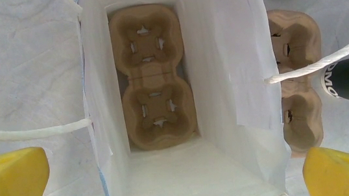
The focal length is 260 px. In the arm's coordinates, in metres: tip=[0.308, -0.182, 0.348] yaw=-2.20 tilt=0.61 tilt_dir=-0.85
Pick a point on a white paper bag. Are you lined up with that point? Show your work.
White paper bag: pixel (230, 39)
Spot straight below the gripper: (143, 114)
Offset right in the picture: about 0.062 m
Offset up in the picture: about 0.073 m
Picture right, in the arm's axes = (cos(yaw), sin(yaw)) = (cos(-2.20), sin(-2.20)) = (-0.589, -0.808)
Picture up, in the arm's axes = (-sin(yaw), cos(yaw)) = (0.808, -0.589)
Move = offset right * picture right + offset up * picture up = 0.062 * (-0.589, -0.808) + 0.073 * (0.808, -0.589) = (0.022, -0.093) m
Goal = tip + move = (0.308, -0.182) + (0.022, -0.093) = (0.330, -0.275) m
Distance to move = sqrt(0.022^2 + (-0.093)^2) = 0.096 m
Lined up (within 0.02 m)? 0.096 >= 0.02, so no
